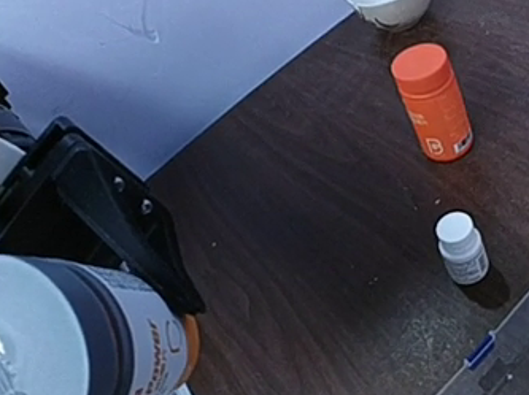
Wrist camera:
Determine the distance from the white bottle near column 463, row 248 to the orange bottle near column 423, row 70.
15.8 cm

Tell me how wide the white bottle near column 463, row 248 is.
3.3 cm

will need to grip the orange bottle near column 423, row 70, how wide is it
4.9 cm

